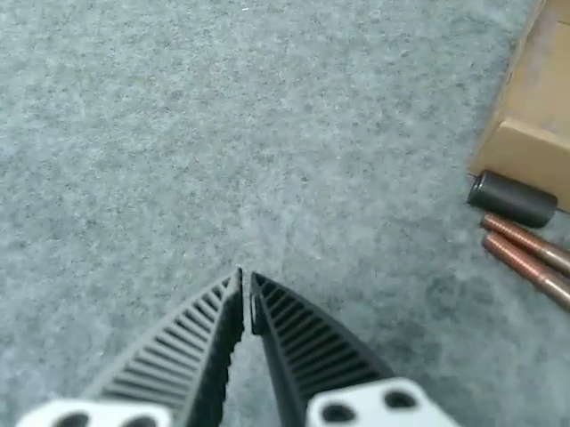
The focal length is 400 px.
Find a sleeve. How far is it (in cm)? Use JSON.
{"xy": [512, 198], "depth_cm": 18.3}
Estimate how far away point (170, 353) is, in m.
0.091
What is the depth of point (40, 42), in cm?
29.7
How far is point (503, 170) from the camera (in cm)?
18.6
